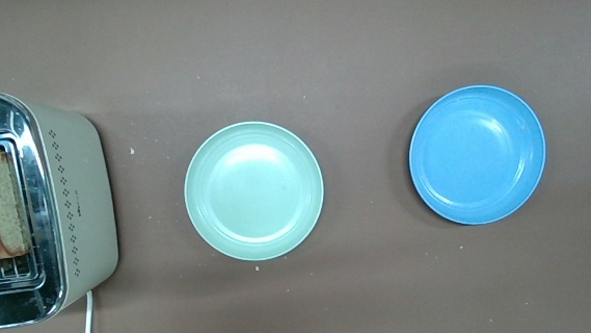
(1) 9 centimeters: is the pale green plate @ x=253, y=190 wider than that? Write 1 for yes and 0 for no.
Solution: 1
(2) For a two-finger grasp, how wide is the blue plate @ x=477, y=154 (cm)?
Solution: Approx. 19.6 centimeters.
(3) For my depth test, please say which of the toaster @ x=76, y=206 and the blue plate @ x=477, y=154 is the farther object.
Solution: The blue plate.
